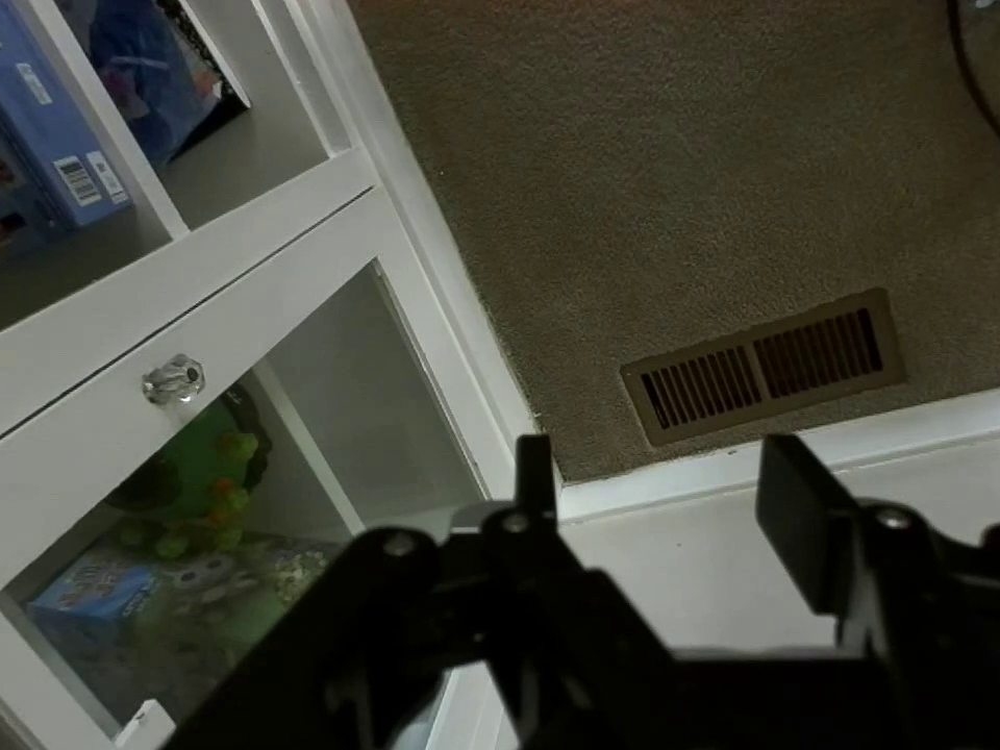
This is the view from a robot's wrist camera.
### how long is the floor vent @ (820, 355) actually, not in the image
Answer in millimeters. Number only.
329

